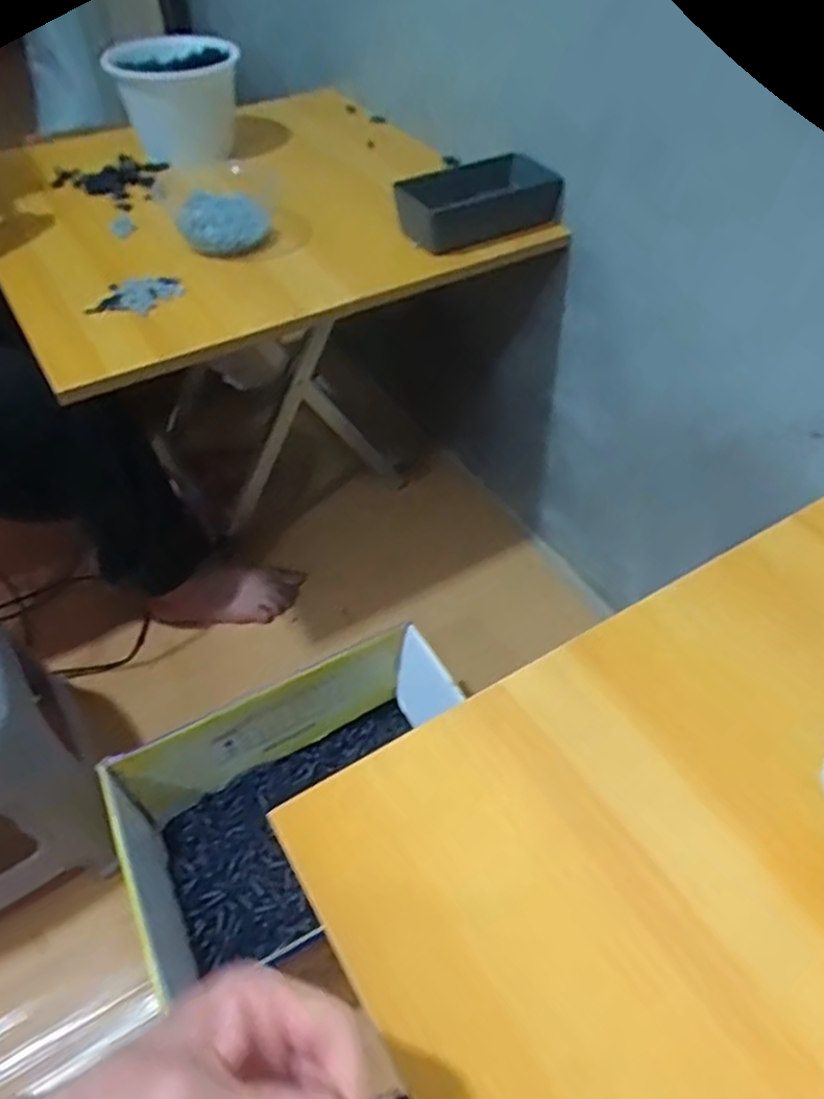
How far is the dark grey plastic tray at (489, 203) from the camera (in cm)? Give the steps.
Opposite edges: (400, 225), (562, 177)
Actual size ≈ 19.6 cm
Apparent size = √((562 − 400)² + (225 − 177)²) = 169 px
Focal length ≈ 730 px
Depth = focal length × actual size / apparent size = 730 × 19.6 / 169 = 84.7 cm
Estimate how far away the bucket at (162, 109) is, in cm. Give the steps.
Opposite edges: (100, 58), (240, 58)
Actual size ≈ 17.9 cm
Apparent size = 240 − 100 = 140 px
Depth = focal length × actual size / apparent size = 730 × 17.9 / 140 = 93.3 cm
